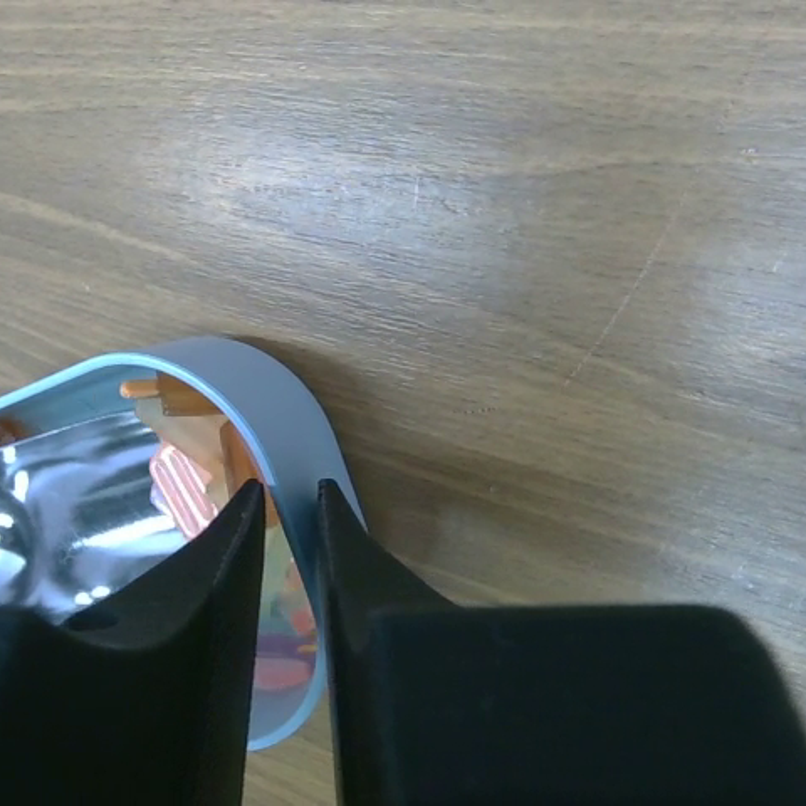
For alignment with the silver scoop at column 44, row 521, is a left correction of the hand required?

yes

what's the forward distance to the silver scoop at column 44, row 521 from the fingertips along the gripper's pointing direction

The silver scoop at column 44, row 521: 0.032 meters.

